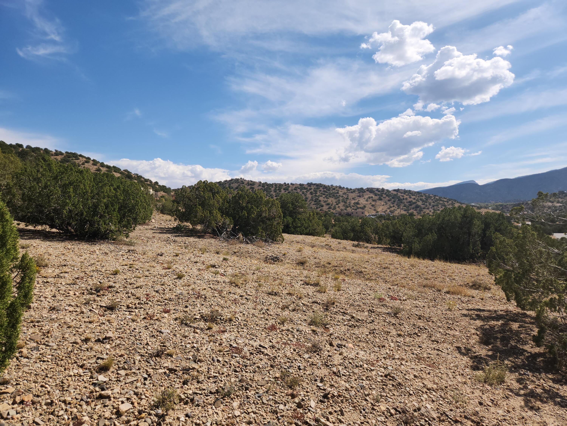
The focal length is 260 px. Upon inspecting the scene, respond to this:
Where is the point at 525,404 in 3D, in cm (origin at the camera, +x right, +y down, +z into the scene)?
(454, 359, 494)

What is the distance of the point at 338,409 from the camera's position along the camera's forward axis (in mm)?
4488

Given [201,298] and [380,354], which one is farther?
[201,298]

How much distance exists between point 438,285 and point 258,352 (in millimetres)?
9766

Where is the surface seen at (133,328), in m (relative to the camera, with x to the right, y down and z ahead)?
(-3.34, 2.57, 5.87)

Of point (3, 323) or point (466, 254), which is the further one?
point (466, 254)

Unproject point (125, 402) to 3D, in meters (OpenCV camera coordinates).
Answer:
(-2.37, 2.84, 3.95)

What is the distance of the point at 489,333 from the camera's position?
7684 mm

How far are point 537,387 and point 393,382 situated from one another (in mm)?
3081

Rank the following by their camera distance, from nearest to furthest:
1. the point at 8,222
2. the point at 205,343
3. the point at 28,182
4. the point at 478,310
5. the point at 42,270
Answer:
the point at 8,222 → the point at 205,343 → the point at 42,270 → the point at 478,310 → the point at 28,182

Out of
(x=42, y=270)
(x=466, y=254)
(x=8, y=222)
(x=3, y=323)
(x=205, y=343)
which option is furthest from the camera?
(x=466, y=254)

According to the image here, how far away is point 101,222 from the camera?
1290 cm

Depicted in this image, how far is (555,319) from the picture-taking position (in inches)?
258

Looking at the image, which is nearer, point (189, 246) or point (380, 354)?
point (380, 354)

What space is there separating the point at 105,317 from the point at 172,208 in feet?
65.1

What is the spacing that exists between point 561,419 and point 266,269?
9.95 m

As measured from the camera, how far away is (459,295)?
1096cm

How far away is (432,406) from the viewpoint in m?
4.75

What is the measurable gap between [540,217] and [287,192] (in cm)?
7119

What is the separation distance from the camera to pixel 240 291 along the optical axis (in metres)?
9.16

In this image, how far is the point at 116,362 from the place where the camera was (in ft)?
15.5

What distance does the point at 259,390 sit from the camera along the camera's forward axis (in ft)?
15.4

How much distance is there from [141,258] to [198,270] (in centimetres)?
264
